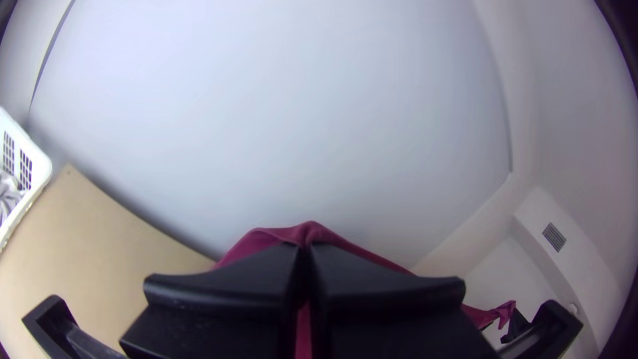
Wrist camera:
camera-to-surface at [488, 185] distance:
941 millimetres
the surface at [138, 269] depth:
415 millimetres
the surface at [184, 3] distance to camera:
379 millimetres
